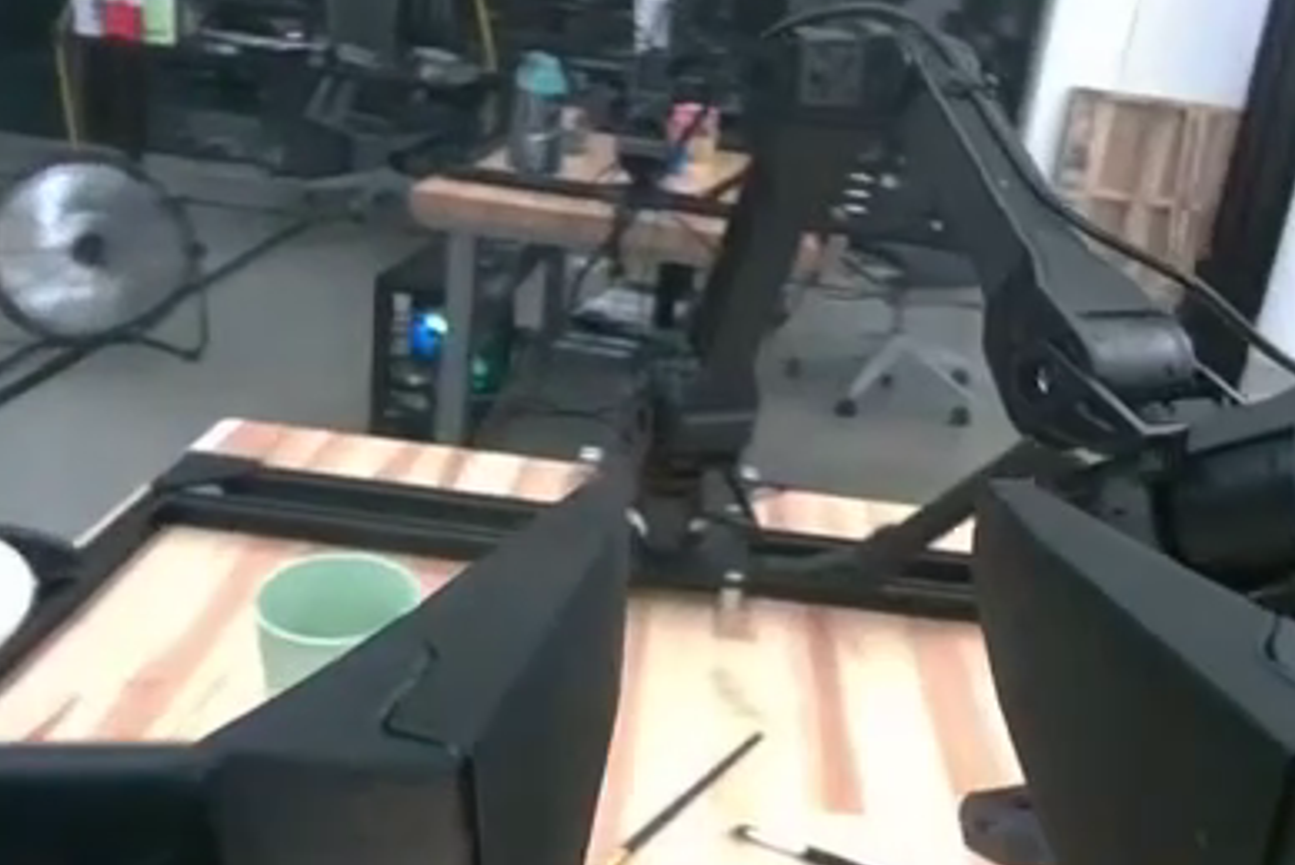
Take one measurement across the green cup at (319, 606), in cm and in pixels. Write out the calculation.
Real size ≈ 8.1 cm
Endpoints: (261, 644), (390, 561)
Size in pixels = √((390 − 261)² + (644 − 561)²) = 153 px
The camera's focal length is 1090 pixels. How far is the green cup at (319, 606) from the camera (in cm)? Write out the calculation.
Distance from the camera = focal length × real size ÷ size in pixels = 1090 × 8.1 ÷ 153 = 57.7 cm
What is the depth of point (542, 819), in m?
0.070
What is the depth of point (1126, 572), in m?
0.083
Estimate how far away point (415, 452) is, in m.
0.935
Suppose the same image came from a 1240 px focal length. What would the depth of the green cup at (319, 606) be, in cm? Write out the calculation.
Distance from the camera = focal length × real size ÷ size in pixels = 1240 × 8.1 ÷ 153 = 65.6 cm
